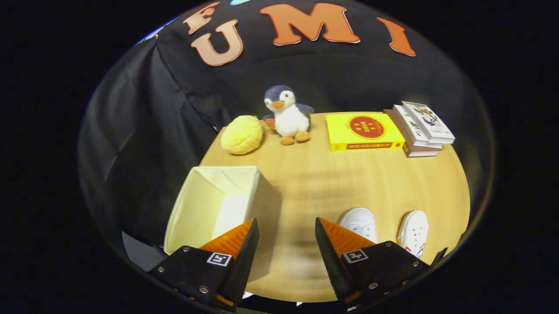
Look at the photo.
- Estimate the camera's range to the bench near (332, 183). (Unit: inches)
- 14.7 inches
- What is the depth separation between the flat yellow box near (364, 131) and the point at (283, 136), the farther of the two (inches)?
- 3.4 inches
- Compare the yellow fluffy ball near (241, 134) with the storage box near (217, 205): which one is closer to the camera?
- The storage box
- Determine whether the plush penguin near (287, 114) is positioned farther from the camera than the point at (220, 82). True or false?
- False
